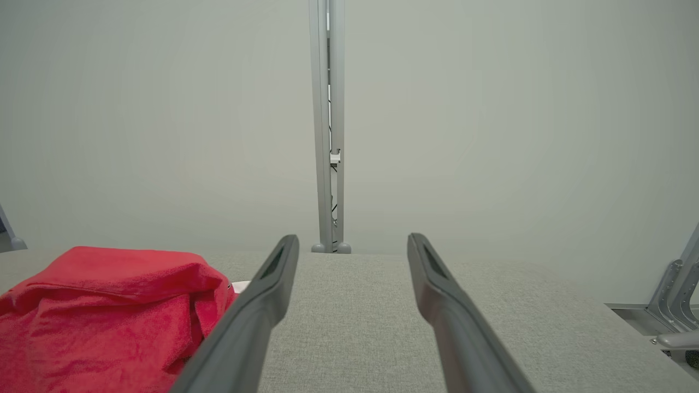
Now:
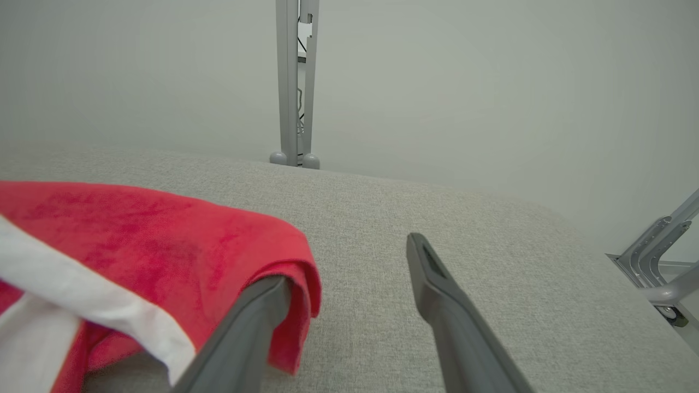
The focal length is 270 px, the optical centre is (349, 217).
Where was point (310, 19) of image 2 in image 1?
[338, 150]
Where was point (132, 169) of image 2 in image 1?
[233, 264]
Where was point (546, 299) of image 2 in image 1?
[533, 328]
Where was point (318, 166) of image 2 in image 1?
[349, 251]
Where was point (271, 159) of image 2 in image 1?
[312, 250]
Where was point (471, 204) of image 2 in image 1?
[473, 267]
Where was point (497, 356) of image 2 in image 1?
on the gripper
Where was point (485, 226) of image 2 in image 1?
[484, 282]
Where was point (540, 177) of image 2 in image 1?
[543, 240]
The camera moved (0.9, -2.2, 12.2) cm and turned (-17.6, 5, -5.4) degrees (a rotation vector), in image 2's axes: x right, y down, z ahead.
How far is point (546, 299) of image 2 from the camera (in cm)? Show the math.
Match in image 1: (533, 328)
Lens distortion: small
Corrected for the turn = (533, 328) rotated by (17.6, -5, 5.4) degrees = (482, 250)
Parallax in x = 482 - 546 = -64 px
Pixels from centre = 482 - 349 = 133 px
Depth = (focal length * move right - pixels from centre * move ahead) / parallax = (270 * 0.9 - 133 * 12.2) / (-64) = (243 - 1622.6) / (-64) = -1379.6 / (-64) = 21.6 cm
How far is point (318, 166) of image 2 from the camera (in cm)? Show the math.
Match in image 1: (349, 251)
Lens distortion: small
Corrected for the turn = (349, 251) rotated by (17.6, -5, 5.4) degrees = (326, 166)
Parallax in x = 326 - 318 = 8 px, too small to triangulate
Estimated depth ≈ 62.9 cm
